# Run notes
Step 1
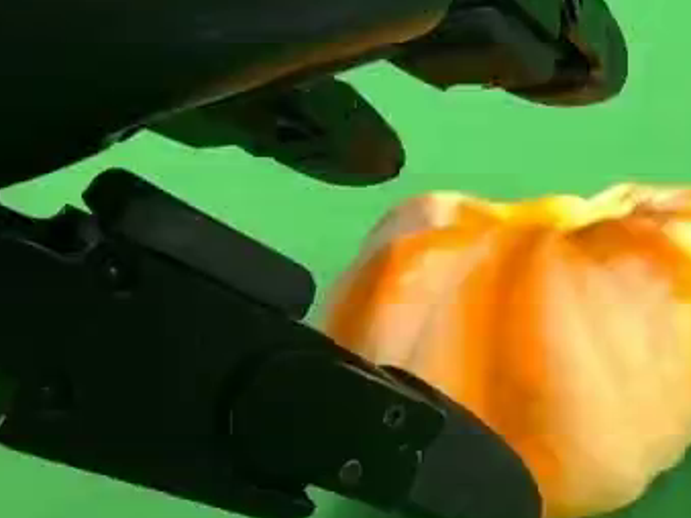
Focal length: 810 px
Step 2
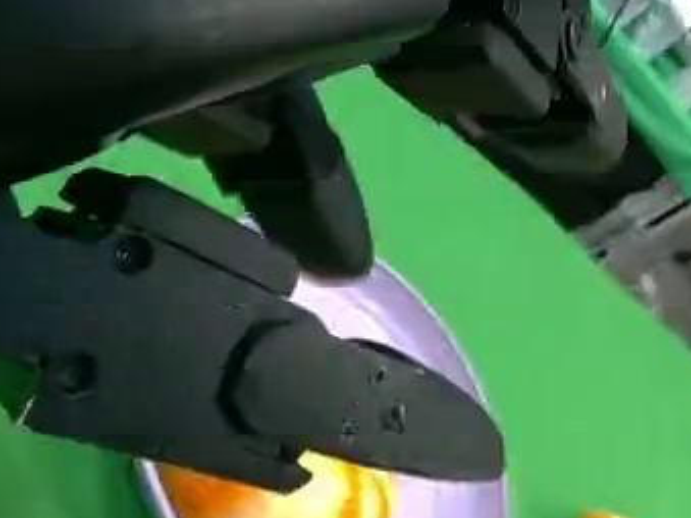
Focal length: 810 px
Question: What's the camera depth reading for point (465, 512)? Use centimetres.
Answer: About 37.8 cm from the camera.

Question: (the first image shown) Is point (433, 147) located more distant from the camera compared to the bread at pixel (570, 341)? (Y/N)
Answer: Y

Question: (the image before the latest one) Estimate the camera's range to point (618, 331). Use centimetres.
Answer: Point (618, 331) sits about 14.6 cm away.

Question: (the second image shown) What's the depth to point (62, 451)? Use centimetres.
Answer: The depth is 27.8 cm.

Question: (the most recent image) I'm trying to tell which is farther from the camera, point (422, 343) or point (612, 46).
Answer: Point (612, 46), by depth.

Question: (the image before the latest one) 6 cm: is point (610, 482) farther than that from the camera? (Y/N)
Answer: Y

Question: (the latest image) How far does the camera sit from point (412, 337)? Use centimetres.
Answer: Roughly 41.8 cm from the viewpoint.

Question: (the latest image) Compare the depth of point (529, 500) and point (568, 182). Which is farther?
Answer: Farther: point (568, 182)

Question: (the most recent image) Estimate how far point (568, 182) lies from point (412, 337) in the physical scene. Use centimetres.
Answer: Straight line: 63.9 cm.

